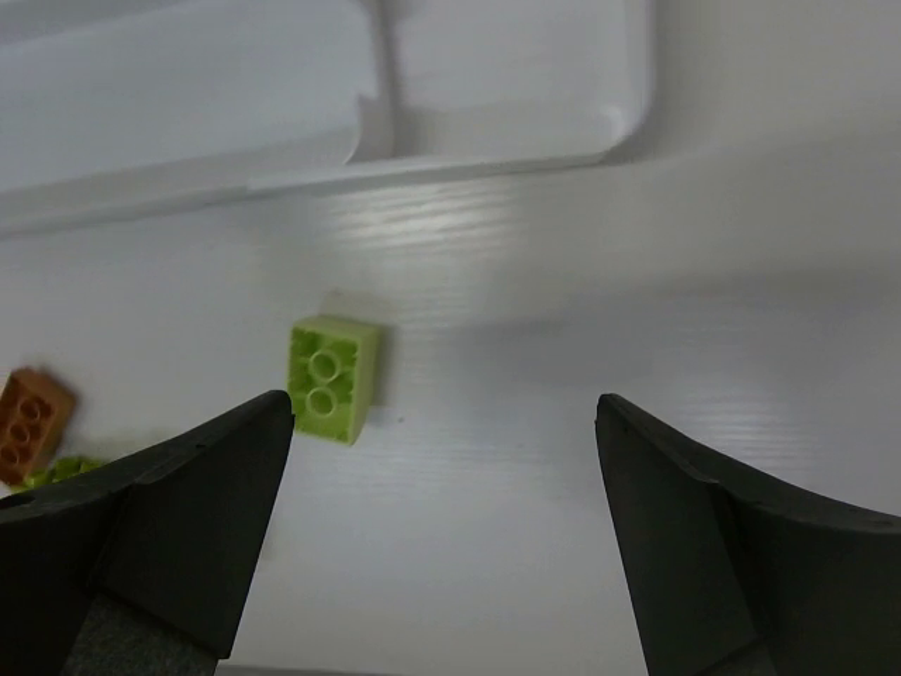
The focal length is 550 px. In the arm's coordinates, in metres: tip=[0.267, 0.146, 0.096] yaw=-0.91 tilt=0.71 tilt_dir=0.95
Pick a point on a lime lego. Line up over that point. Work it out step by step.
Lime lego: pixel (335, 378)
Where the gripper would land: (498, 341)
Error right in the picture ≈ -0.062 m
Error up in the picture ≈ -0.014 m
Picture right, in the arm's axes = (cos(yaw), sin(yaw)) = (cos(-0.91), sin(-0.91)) = (0.614, -0.790)
Picture up, in the arm's axes = (-sin(yaw), cos(yaw)) = (0.790, 0.614)
Move = error right × picture right + error up × picture up = -0.062 × (0.614, -0.790) + (-0.014) × (0.790, 0.614) = (-0.049, 0.040) m
New position = tip + move = (0.267, 0.146) + (-0.049, 0.040) = (0.218, 0.186) m
Distance to move = √((-0.049)² + 0.040²) = 0.063 m
Lined up already (within 0.02 m)? 0.063 ≥ 0.02, so no
